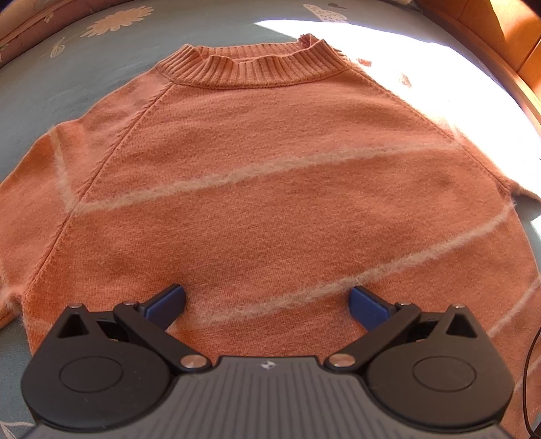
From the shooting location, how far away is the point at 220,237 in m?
0.150

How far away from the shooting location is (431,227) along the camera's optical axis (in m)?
0.162

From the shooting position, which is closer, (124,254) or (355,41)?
(124,254)

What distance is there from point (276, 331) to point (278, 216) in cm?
7.0

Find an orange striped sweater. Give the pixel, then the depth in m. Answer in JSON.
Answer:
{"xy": [257, 176], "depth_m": 0.167}

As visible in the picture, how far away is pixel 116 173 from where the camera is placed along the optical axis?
0.159m

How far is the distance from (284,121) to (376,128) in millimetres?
86

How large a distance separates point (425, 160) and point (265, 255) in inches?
6.45

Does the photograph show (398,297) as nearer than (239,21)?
Yes

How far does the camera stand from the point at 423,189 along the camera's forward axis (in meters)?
0.176

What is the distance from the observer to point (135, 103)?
0.621ft

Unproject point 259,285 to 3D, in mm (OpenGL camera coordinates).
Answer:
(-5, -33, -141)

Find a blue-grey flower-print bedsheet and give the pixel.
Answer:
[41,88]

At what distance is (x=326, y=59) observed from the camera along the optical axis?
0.217 metres

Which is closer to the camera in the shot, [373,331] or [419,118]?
[373,331]

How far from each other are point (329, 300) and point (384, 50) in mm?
361

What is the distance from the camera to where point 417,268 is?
150mm

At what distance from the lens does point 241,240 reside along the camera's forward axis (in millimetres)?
150

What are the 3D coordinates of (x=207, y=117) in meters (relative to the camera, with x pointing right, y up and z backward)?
(-0.048, 0.089, -0.184)
